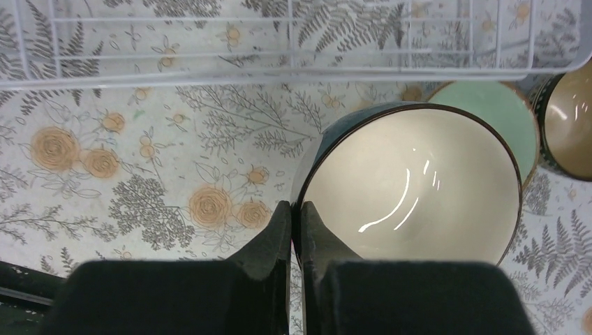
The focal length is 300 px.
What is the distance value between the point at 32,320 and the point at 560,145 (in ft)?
1.765

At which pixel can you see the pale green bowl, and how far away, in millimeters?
(499, 115), 261 millimeters

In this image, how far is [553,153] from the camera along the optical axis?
0.303 m

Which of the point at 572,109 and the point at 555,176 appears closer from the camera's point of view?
the point at 572,109

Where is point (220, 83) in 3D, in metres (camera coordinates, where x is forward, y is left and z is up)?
(0.281, 0.073, 0.082)

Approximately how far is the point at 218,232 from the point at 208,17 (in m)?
0.202

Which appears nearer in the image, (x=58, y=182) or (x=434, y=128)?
(x=434, y=128)

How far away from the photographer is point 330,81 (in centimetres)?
29.3

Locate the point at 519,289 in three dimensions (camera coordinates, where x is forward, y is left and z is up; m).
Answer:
(0.339, -0.250, -0.134)

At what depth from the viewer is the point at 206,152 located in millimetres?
286

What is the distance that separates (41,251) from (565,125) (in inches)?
20.78

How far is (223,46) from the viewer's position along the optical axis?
278 millimetres

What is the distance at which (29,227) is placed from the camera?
0.274 meters

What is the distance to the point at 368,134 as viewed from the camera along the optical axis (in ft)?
0.522

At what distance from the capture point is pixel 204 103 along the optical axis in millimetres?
281

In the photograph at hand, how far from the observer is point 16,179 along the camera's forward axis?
0.881 feet

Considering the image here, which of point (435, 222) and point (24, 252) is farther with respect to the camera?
point (24, 252)

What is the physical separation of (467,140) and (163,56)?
257 mm

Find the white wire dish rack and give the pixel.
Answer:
(279, 70)
